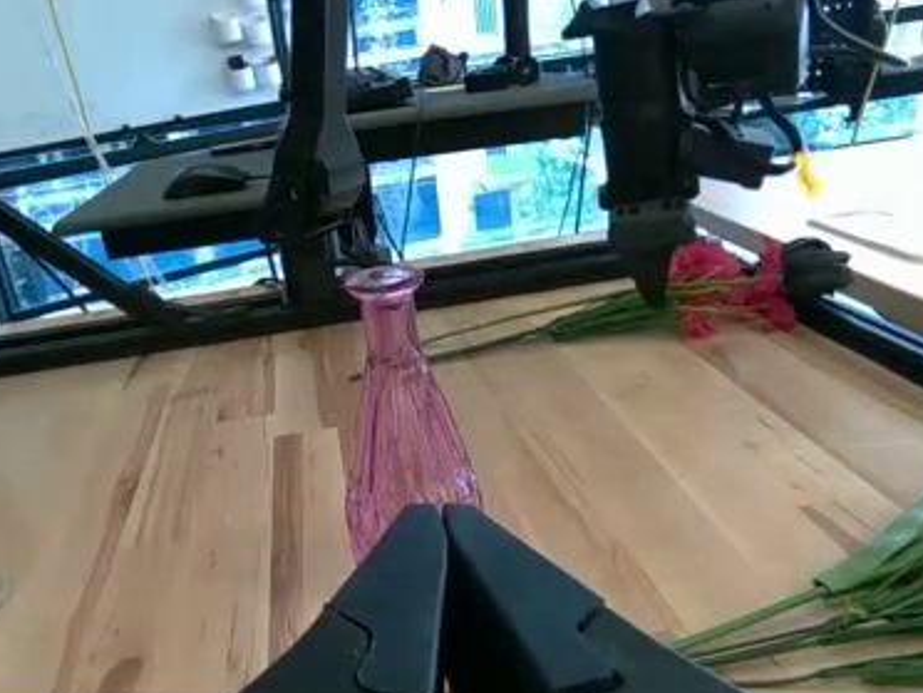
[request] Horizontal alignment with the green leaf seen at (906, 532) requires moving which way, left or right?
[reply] right
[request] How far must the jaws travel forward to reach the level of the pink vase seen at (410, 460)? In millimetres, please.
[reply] 243 mm
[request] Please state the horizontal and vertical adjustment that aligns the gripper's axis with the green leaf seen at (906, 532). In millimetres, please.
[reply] right: 233 mm, then down: 127 mm
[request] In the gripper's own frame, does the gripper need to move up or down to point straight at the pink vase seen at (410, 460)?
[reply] down
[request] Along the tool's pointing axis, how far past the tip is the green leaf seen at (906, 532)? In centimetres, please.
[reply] 22.4 cm
